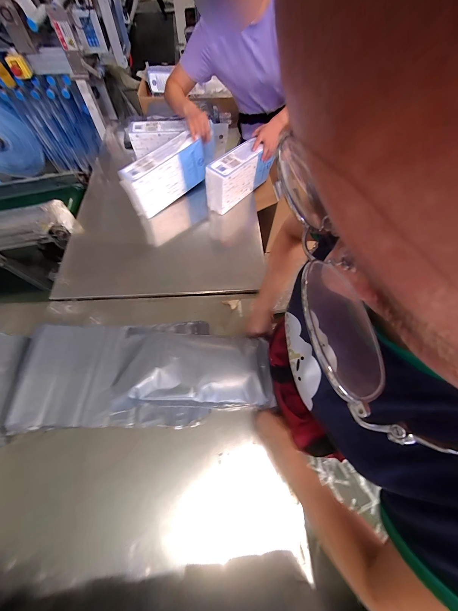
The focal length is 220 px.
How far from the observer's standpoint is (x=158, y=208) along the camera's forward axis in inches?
33.95

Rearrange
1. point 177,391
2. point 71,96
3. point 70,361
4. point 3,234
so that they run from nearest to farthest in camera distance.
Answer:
point 177,391, point 70,361, point 3,234, point 71,96

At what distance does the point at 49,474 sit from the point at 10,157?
1714 millimetres

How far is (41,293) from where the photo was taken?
143.4cm

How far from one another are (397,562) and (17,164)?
220.2cm

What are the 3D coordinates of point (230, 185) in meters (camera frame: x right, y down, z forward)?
(0.005, -0.425, 0.794)

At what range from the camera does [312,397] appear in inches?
10.30

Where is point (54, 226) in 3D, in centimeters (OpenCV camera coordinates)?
(-61.9, -28.0, 79.3)

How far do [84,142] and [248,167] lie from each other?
1242mm

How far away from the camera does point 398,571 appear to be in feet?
0.855

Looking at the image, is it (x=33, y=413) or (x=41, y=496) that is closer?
(x=33, y=413)

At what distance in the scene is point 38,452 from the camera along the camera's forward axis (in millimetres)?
688

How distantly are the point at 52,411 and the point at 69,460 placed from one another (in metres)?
0.303

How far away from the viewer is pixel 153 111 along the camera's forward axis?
3.407ft

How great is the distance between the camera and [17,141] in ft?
4.176

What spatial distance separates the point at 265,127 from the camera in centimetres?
81.1

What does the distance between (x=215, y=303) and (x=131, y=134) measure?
721mm

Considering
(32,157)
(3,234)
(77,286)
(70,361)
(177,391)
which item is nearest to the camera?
(177,391)

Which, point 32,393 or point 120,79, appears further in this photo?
point 120,79

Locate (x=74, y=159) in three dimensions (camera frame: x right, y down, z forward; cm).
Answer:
(-101.2, -95.8, 146.5)

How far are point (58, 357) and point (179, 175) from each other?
72.9cm

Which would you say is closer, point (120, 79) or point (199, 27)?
point (199, 27)

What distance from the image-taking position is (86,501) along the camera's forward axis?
0.650 m
